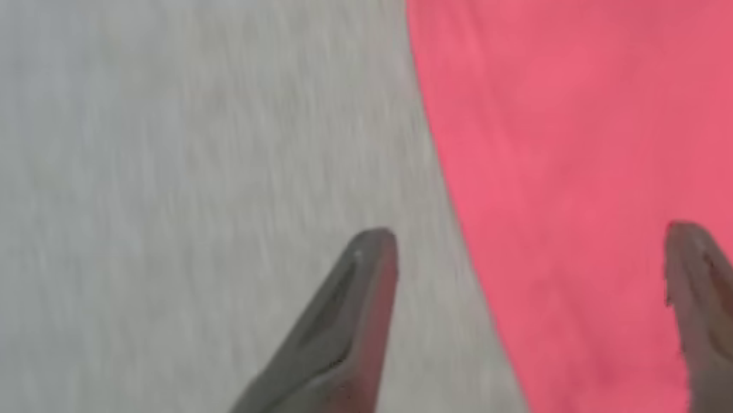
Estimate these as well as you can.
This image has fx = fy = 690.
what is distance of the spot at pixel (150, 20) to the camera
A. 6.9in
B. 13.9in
A. 6.9in
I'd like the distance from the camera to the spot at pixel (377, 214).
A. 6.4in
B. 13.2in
A. 6.4in
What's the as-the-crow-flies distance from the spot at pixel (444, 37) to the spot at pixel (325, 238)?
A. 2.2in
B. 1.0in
A. 2.2in
